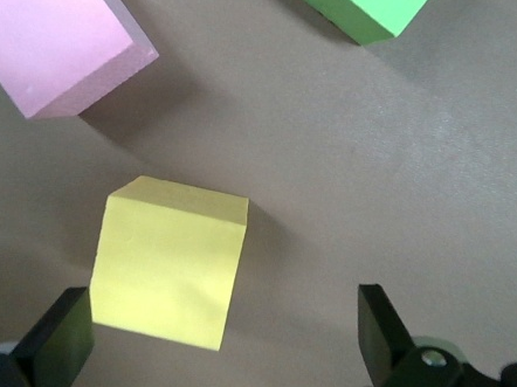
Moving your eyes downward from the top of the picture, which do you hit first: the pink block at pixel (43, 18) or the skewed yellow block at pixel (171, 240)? The pink block
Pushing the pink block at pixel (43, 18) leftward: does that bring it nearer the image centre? No
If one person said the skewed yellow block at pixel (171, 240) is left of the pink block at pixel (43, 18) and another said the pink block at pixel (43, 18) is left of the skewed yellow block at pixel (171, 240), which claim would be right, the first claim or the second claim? The second claim
